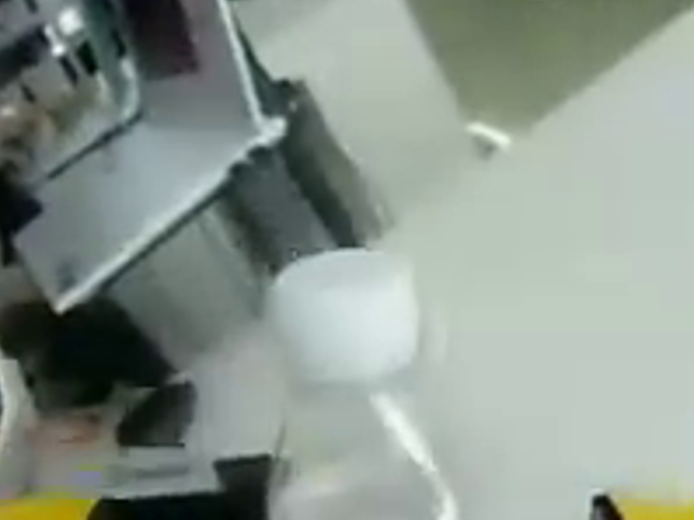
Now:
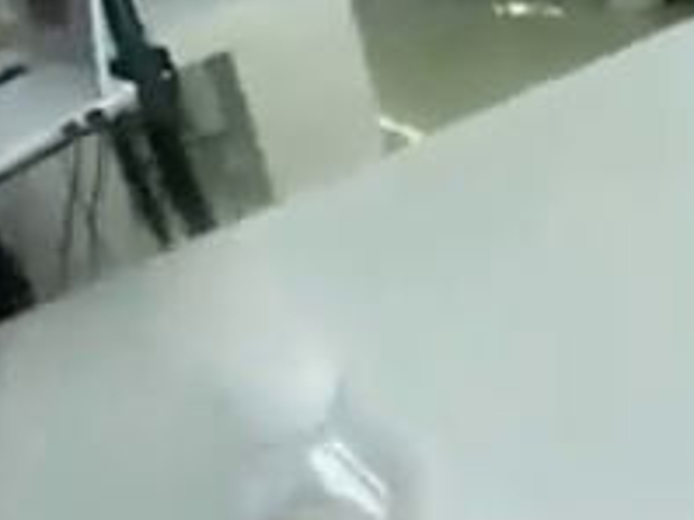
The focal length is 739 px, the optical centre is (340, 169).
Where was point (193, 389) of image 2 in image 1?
[418, 378]
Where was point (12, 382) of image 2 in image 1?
[227, 415]
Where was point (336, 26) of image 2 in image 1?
[401, 35]
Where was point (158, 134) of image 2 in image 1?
[294, 162]
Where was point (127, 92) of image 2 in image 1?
[278, 125]
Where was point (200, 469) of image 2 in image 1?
[453, 443]
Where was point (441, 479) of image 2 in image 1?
[675, 396]
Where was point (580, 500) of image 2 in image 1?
out of view
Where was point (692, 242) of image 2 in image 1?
out of view
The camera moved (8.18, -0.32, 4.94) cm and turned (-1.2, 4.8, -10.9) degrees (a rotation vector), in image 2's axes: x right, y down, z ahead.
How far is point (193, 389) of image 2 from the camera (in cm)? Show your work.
Same point in image 1: (418, 378)
Lens distortion: too large to triangulate
Estimated depth ≈ 46.6 cm
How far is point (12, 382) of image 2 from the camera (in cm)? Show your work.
Same point in image 1: (227, 415)
Lens distortion: too large to triangulate
Estimated depth ≈ 52.4 cm
